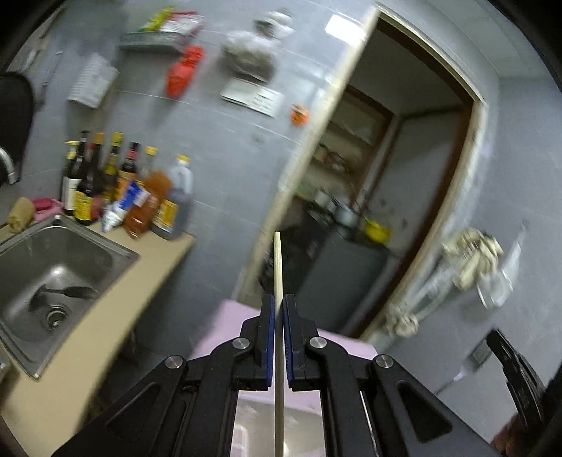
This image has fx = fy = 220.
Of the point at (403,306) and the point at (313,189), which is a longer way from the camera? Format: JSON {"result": "point at (313,189)"}
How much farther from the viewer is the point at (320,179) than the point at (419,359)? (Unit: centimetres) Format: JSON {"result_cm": 127.1}
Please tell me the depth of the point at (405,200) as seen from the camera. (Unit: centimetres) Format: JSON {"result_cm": 131.6}
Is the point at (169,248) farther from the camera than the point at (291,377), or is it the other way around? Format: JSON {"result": "point at (169,248)"}
